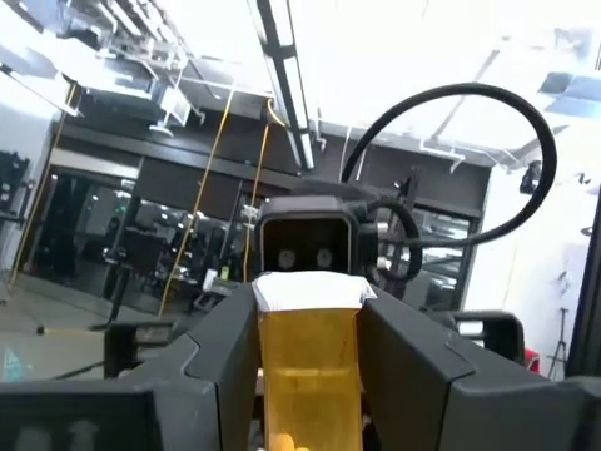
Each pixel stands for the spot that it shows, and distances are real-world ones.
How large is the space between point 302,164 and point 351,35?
199.2 centimetres

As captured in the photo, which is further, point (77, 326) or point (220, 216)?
point (220, 216)

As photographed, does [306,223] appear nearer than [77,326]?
Yes

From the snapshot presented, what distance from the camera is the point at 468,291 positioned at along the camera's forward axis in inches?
194.83

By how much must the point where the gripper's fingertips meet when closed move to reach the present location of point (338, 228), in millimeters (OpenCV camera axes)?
(17, -19, 84)

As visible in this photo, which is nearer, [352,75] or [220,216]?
[352,75]

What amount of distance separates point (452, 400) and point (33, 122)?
19.516ft

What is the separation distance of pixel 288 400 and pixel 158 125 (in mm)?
5614

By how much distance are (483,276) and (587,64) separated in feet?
8.90

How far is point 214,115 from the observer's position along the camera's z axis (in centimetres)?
529.6

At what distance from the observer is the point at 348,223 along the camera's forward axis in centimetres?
19.3

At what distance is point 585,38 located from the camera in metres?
2.83

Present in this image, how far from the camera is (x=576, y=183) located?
185.74 inches

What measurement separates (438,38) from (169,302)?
3882 mm

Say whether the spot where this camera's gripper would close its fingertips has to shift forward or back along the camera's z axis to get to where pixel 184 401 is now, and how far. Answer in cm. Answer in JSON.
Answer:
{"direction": "back", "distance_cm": 6.5}

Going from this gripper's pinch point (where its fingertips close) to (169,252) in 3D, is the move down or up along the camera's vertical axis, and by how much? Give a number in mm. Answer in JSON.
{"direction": "down", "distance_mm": 312}

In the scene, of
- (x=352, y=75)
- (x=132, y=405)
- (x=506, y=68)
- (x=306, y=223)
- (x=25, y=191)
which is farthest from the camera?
(x=25, y=191)

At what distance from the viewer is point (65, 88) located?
4.68 metres

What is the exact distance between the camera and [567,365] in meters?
0.63

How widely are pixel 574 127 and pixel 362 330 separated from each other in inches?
196.41

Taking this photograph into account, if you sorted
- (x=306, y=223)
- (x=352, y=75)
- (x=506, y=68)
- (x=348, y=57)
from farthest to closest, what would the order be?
1. (x=352, y=75)
2. (x=348, y=57)
3. (x=506, y=68)
4. (x=306, y=223)

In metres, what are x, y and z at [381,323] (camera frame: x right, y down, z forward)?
(0.016, 0.020, 0.083)

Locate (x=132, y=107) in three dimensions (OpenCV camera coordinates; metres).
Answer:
(-2.186, -1.536, 5.085)

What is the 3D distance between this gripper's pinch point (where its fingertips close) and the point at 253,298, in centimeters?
2.0

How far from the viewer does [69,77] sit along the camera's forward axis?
436.7 centimetres

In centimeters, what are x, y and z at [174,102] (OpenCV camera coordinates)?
(-153.2, -149.9, 481.3)

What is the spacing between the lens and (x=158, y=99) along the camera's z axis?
14.795 ft
